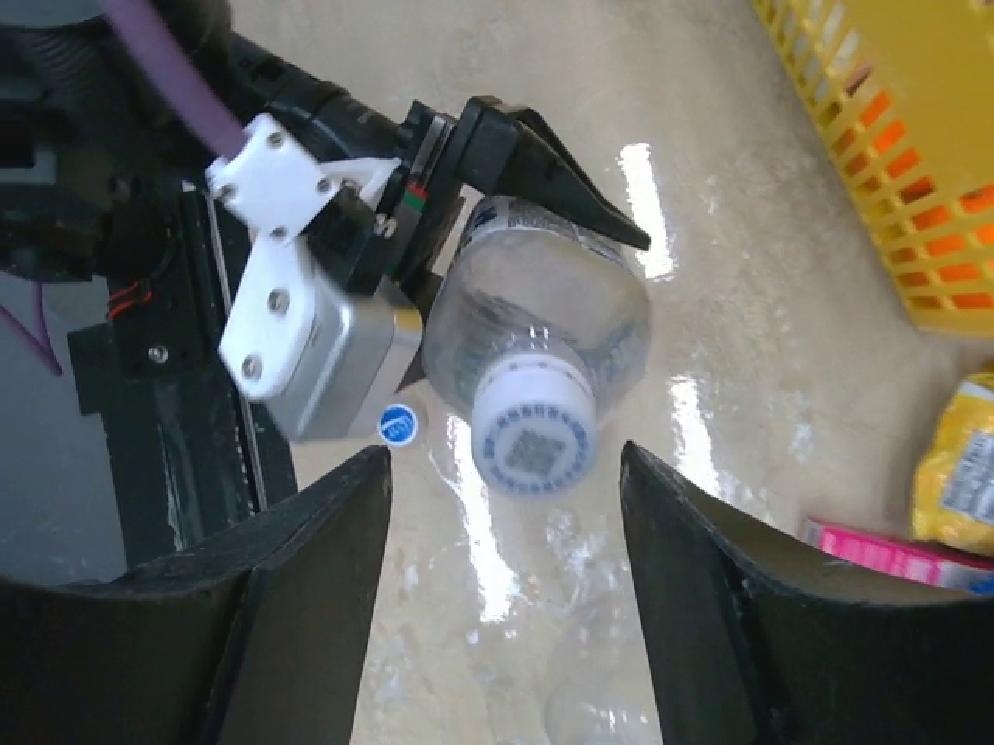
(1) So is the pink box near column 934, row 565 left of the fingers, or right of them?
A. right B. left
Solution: A
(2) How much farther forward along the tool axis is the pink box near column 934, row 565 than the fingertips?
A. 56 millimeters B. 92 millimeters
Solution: A
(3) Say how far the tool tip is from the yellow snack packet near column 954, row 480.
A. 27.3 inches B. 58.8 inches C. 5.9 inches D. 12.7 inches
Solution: D
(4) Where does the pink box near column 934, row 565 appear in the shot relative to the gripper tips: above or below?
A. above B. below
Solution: B
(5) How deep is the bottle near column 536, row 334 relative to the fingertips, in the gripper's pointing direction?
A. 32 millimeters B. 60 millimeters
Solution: A
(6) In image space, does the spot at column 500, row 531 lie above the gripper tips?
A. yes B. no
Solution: B
